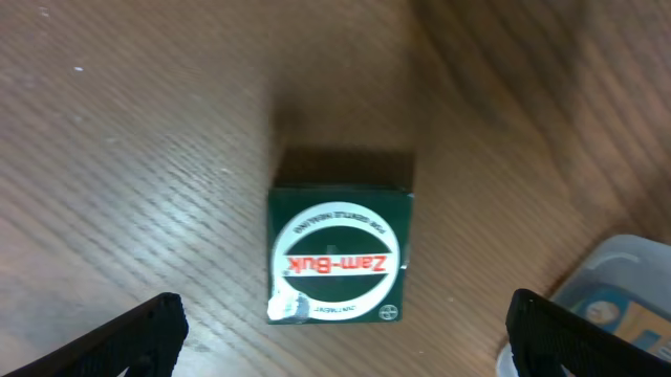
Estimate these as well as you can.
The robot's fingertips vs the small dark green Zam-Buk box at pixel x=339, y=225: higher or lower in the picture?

lower

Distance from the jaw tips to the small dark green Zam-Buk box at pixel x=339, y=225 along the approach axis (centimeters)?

5.0 cm

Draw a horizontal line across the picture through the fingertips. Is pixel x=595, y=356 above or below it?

below

